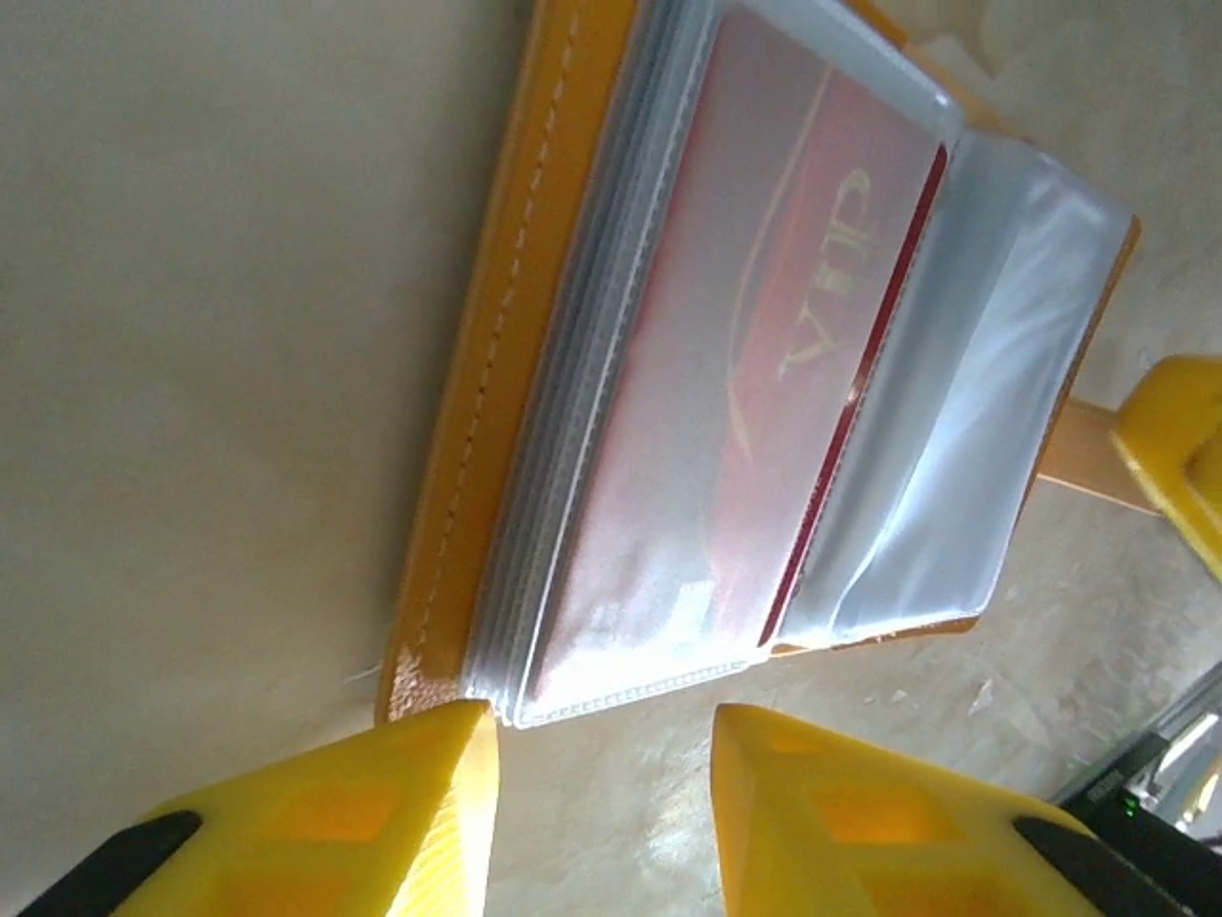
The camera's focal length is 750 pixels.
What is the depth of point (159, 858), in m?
0.06
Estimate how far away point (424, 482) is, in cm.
8.8
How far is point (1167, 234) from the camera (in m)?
0.20
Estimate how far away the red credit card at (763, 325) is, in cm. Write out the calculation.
Actual size: about 8.4 cm
Edges: (659, 678), (839, 70)
Size in the image = sqrt((839 - 659)^2 + (678 - 70)^2) = 634 px
Distance = focal length * actual size / size in the image = 750 * 8.4 / 634 = 9.9 cm
